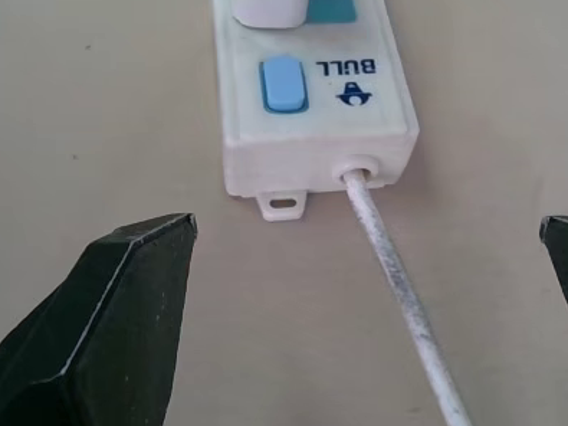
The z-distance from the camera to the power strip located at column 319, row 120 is 159 millimeters.
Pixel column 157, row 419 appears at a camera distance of 81 millimeters.
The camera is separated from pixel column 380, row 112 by 162 millimeters.
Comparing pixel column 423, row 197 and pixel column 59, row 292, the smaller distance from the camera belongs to pixel column 59, row 292.
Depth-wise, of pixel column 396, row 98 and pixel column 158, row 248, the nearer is pixel column 158, row 248.
